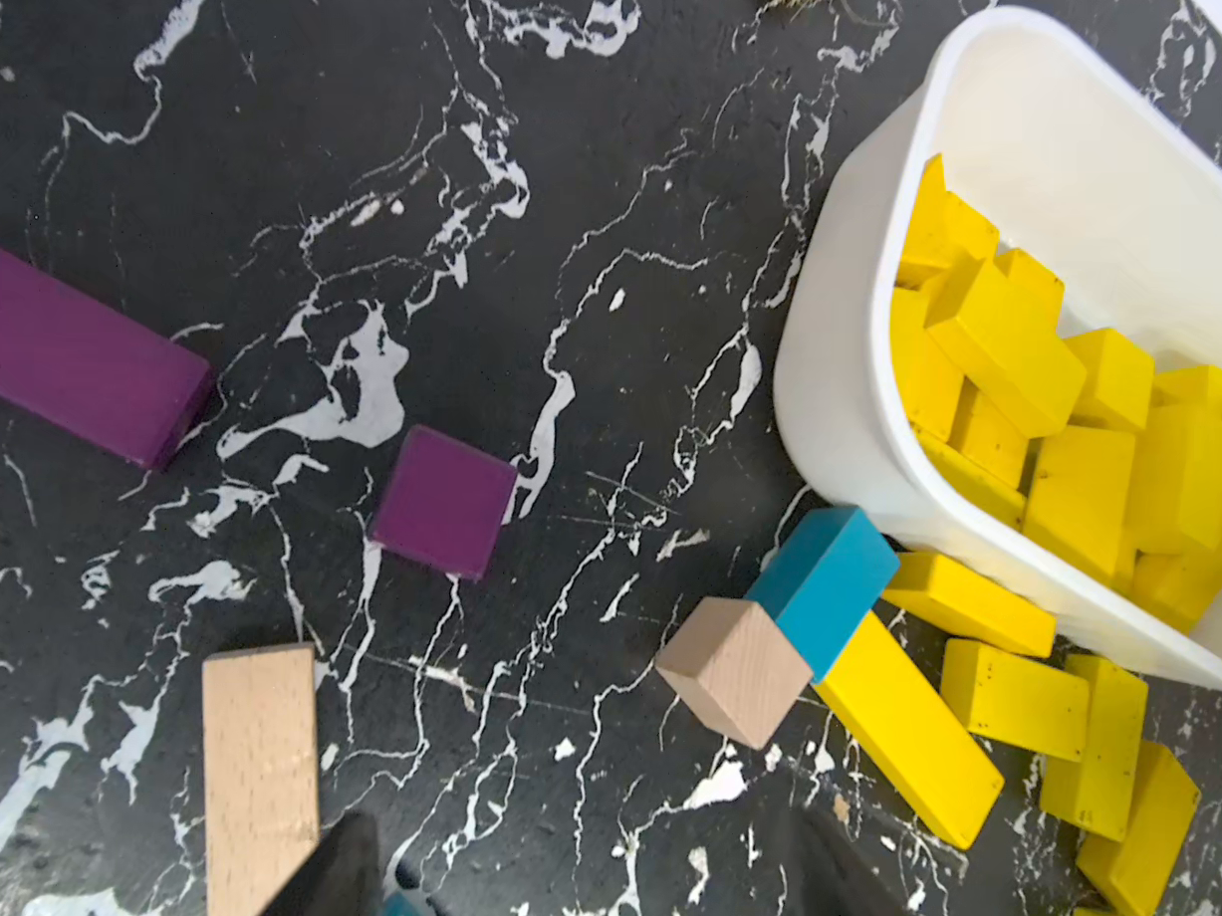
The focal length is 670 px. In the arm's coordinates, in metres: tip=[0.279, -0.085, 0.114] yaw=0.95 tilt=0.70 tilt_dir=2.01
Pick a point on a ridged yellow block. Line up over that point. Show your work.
Ridged yellow block: pixel (1128, 867)
Where the gripper would land: (449, 707)
Offset right in the picture ≈ 0.258 m
Offset up in the picture ≈ -0.070 m
Picture right, in the arm's axes = (cos(yaw), sin(yaw)) = (cos(0.95), sin(0.95)) = (0.582, 0.813)
Picture up, in the arm's axes = (-sin(yaw), cos(yaw)) = (-0.813, 0.582)
Move = offset right × picture right + offset up × picture up = 0.258 × (0.582, 0.813) + (-0.070) × (-0.813, 0.582) = (0.207, 0.169) m
Target = tip + move = (0.279, -0.085) + (0.207, 0.169) = (0.486, 0.084) m
Length of the move = √(0.207² + 0.169²) = 0.267 m
Lined up before moving (within 0.02 m)? 0.267 ≥ 0.02, so no
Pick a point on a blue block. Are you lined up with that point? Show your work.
Blue block: pixel (830, 572)
Where the gripper would land: (449, 707)
Offset right in the picture ≈ 0.113 m
Offset up in the picture ≈ 0.036 m
Picture right, in the arm's axes = (cos(yaw), sin(yaw)) = (cos(0.95), sin(0.95)) = (0.582, 0.813)
Picture up, in the arm's axes = (-sin(yaw), cos(yaw)) = (-0.813, 0.582)
Move = offset right × picture right + offset up × picture up = 0.113 × (0.582, 0.813) + 0.036 × (-0.813, 0.582) = (0.036, 0.113) m
Target = tip + move = (0.279, -0.085) + (0.036, 0.113) = (0.315, 0.028) m
Length of the move = √(0.036² + 0.113²) = 0.119 m
Lined up (within 0.02 m)? 0.119 ≥ 0.02, so no
